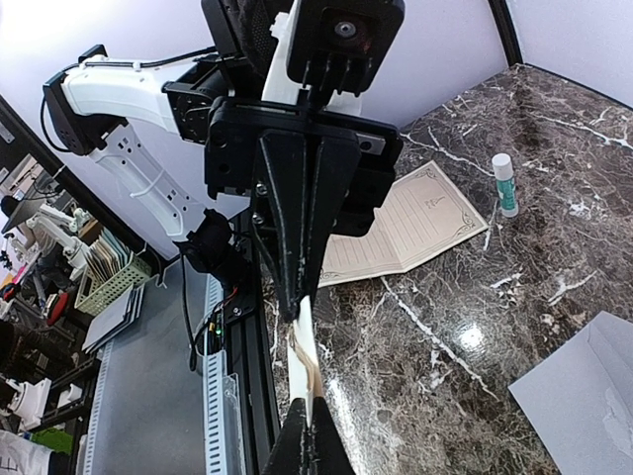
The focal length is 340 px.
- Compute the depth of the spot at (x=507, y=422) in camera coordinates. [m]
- It's about 0.246 metres away.
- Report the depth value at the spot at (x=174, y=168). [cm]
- Around 66.1 centimetres.
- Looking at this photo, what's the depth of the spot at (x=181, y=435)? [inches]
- Close to 17.0 inches.
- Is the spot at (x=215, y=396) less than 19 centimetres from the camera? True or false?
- False
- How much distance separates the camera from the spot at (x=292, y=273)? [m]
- Depth: 0.126 metres.
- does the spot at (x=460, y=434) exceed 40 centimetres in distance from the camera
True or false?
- False
